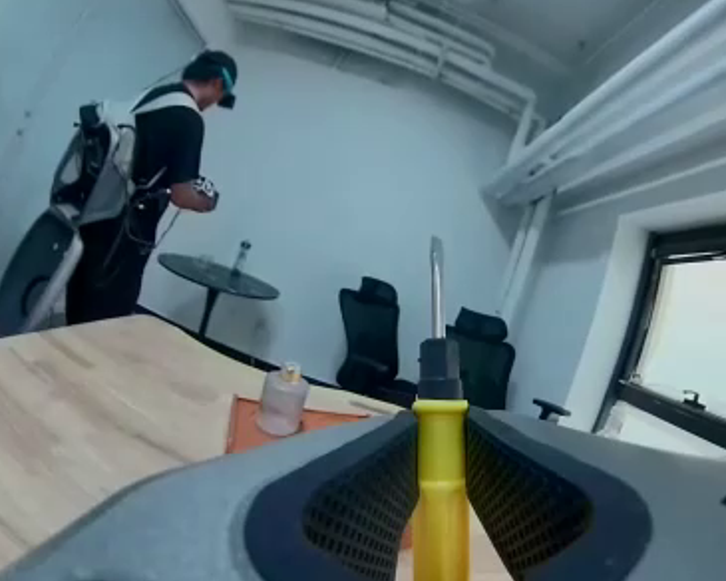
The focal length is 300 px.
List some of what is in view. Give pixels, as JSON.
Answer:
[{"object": "screwdriver", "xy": [442, 550]}]

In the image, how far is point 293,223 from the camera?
2.28 m

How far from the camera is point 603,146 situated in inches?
40.99

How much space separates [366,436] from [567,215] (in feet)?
7.32

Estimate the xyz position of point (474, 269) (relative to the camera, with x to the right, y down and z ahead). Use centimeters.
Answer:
(86.8, -15.9, 223.6)

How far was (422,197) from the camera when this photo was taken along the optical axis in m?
2.24

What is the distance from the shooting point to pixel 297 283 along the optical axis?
2.31m

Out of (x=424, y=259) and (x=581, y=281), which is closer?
(x=581, y=281)

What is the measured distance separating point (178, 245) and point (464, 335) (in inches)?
88.23

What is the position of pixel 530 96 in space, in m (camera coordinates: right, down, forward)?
(1.169, -1.431, 1.702)

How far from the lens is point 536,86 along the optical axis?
1903 mm

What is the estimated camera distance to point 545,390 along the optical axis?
1.44 meters

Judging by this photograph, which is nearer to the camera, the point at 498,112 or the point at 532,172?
the point at 532,172

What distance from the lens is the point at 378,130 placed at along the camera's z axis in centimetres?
223.2

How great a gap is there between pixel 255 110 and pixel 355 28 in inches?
40.33

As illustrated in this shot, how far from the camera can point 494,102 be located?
1.91m

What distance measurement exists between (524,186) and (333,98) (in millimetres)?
1693

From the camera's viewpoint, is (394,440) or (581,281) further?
(581,281)
